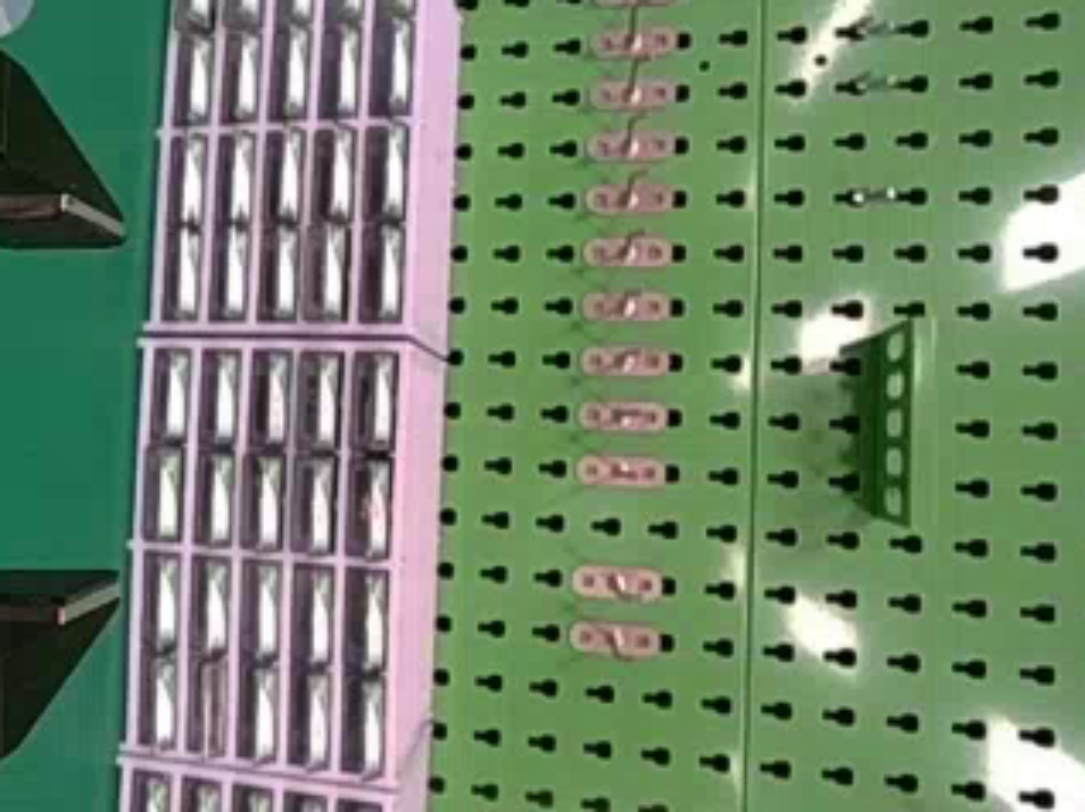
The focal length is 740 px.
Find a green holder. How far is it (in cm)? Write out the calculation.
Position in the image: (902, 431)
Edge pixels: (878, 332), (878, 516)
Span in the image = 516 - 332 = 184 px
Real span ≈ 15.4 cm
Depth = focal length × real span / span in the image = 740 × 15.4 / 184 = 61.9 cm
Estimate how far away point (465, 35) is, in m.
0.718
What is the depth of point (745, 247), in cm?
65.9
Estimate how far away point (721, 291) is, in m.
0.661
